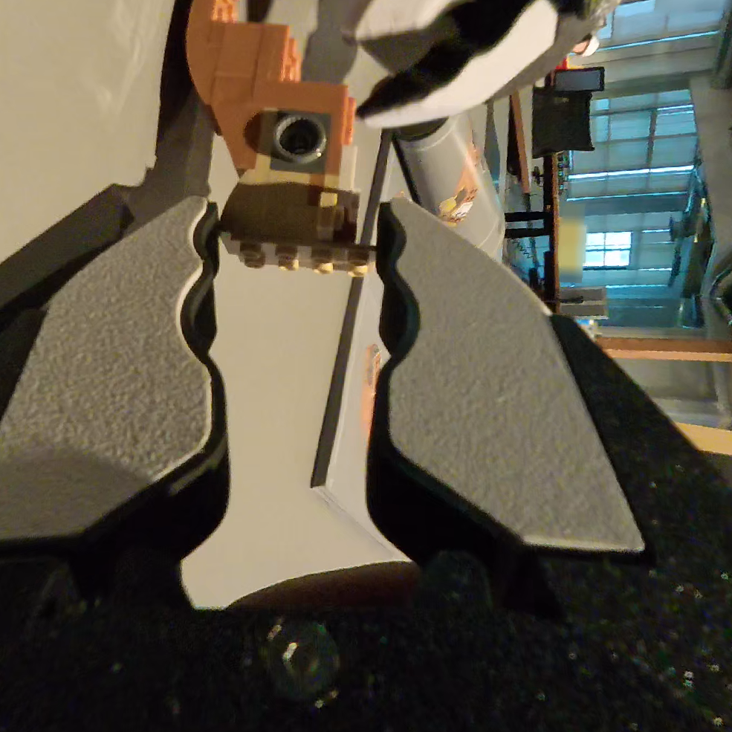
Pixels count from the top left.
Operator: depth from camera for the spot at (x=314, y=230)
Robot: about 124 millimetres
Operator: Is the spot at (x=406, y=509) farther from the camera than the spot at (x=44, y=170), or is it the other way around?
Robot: the spot at (x=44, y=170)
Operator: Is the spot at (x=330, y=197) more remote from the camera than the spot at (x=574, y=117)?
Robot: no
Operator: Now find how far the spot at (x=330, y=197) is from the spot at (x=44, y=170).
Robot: about 58 millimetres
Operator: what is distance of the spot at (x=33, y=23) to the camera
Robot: about 97 millimetres
